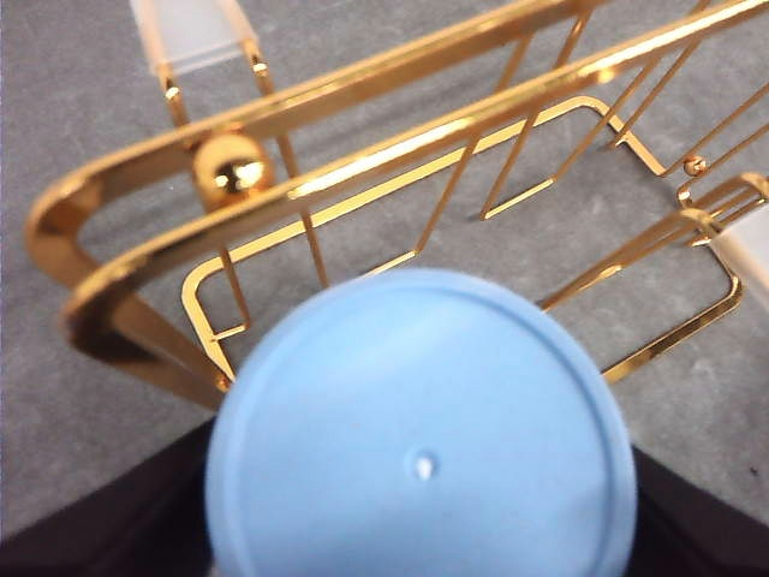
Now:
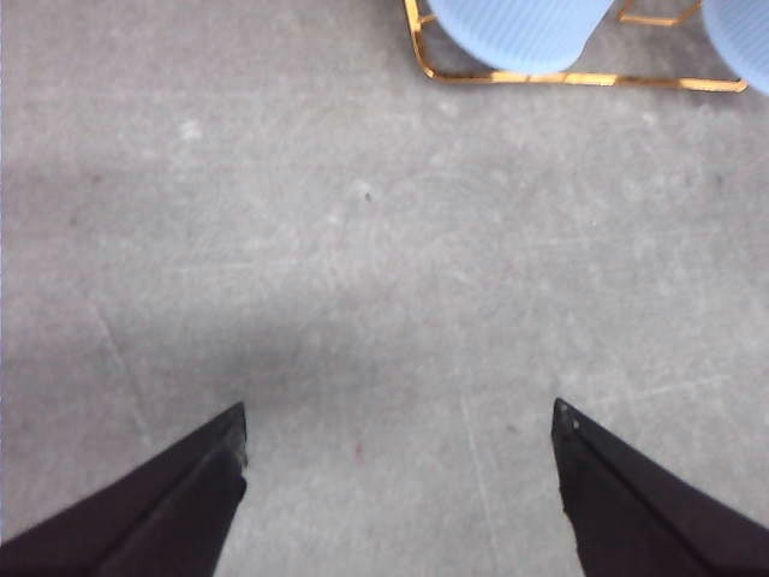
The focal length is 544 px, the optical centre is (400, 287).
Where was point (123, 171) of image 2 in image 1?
out of view
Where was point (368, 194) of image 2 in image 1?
out of view
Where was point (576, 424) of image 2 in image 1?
on the gripper
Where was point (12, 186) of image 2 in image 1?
out of view
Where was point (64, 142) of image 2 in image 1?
out of view
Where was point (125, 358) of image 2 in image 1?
out of view
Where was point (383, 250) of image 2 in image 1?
out of view
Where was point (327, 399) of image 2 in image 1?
out of view
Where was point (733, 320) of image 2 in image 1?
out of view
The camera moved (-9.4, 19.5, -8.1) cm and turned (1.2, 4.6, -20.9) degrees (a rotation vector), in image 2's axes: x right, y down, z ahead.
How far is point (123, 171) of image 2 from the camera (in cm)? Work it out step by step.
Match in image 1: out of view, so can't triangulate
Depth by eye ≈ 22.4 cm
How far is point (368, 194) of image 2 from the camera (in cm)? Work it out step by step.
Match in image 1: out of view, so can't triangulate
Depth by eye ≈ 25.5 cm
